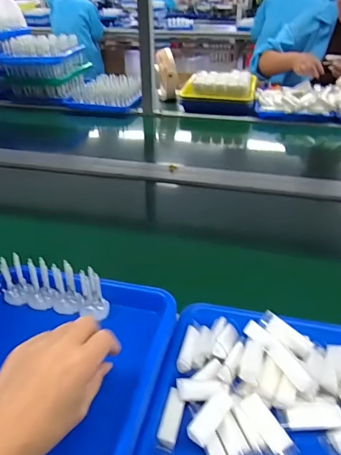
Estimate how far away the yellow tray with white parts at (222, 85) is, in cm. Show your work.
Opposite edges: (180, 88), (254, 93)
Actual span: about 26.1 cm
Apparent span = sqrt((254 - 180)^2 + (93 - 88)^2) = 74 px
Focal length: about 380 px
Distance = focal length * actual span / apparent span = 380 * 26.1 / 74 = 134.0 cm
